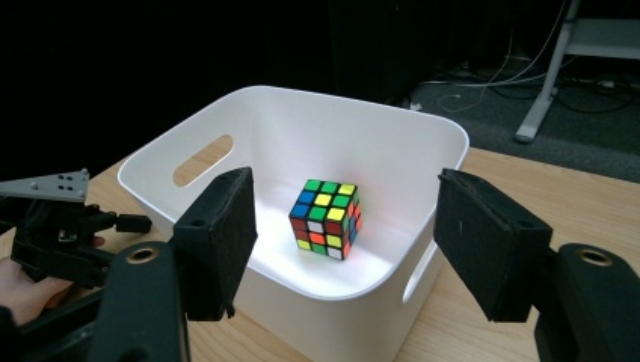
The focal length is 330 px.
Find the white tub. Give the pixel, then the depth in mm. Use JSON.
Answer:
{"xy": [363, 122], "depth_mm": 313}

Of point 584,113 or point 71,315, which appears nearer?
point 71,315

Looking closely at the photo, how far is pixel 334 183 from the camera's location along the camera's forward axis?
1.153 ft

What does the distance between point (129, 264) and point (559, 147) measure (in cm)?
166.2

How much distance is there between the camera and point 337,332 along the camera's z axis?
0.189m

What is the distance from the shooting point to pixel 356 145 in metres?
0.335

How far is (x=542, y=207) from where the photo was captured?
36.0 cm

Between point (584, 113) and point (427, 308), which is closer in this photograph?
point (427, 308)

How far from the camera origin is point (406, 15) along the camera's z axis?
152.1 centimetres

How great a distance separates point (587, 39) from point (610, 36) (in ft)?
0.234

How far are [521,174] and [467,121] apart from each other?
1.307m

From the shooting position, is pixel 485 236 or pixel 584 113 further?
pixel 584 113

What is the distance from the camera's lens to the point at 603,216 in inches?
13.32

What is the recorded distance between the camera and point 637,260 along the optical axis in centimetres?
29.9

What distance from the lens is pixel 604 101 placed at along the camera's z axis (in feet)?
5.052

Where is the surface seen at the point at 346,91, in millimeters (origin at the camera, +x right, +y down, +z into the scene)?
(141, -465, 1701)

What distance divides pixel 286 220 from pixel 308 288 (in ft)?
0.326

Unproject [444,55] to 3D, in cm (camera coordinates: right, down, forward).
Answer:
(77.2, -77.6, 201.3)
